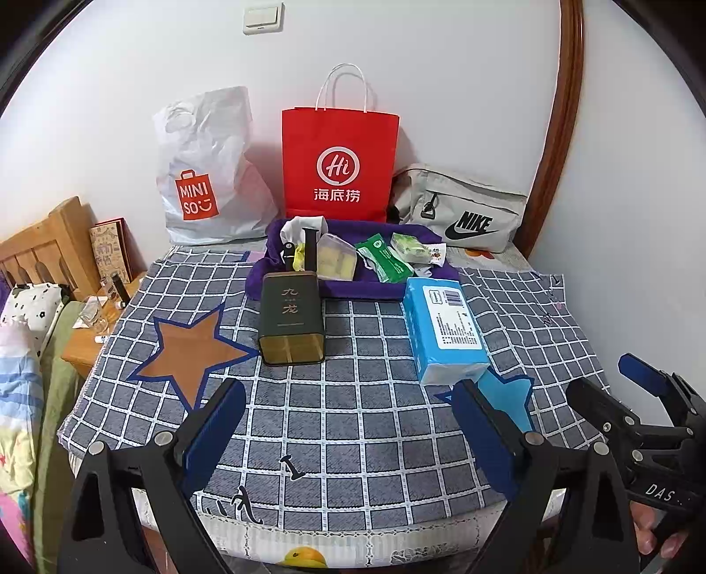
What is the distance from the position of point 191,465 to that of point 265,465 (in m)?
0.225

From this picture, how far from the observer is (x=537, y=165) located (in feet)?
1.940

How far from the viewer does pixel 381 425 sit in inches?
11.55

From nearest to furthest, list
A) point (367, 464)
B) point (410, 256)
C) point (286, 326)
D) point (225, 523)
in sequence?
point (225, 523) → point (367, 464) → point (286, 326) → point (410, 256)

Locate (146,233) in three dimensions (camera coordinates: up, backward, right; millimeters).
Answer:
(228, -648, -627)

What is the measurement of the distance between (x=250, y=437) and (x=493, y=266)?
0.597m

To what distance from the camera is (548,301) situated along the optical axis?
19.43 inches

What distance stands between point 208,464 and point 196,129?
493mm

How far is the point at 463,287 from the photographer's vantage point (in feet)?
1.608

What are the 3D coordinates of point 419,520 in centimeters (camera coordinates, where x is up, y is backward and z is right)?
(-21.9, -20.8, 7.3)

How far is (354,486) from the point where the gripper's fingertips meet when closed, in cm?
18.7

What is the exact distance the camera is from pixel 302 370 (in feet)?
1.116

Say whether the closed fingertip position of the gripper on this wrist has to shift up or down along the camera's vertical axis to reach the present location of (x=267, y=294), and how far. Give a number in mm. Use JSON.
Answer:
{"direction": "up", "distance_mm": 51}

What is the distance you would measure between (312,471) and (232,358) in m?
0.181

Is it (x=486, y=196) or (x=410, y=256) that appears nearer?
(x=410, y=256)

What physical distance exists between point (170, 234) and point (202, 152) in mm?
233

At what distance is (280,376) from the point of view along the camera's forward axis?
12.95 inches

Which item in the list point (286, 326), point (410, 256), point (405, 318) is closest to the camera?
point (286, 326)

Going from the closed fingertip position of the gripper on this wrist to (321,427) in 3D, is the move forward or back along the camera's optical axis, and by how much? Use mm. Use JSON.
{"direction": "forward", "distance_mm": 156}

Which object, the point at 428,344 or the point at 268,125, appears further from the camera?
the point at 268,125

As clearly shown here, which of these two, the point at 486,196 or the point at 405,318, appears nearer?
the point at 405,318

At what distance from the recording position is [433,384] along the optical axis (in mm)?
335

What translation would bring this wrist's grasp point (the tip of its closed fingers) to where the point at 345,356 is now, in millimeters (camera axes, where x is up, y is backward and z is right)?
(-32, -231, -5)

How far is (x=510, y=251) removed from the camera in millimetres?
650

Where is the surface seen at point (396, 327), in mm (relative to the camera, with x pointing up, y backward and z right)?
(-31, -408, 73)

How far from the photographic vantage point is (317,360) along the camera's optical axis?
349 millimetres

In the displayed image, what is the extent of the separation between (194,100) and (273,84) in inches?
9.07
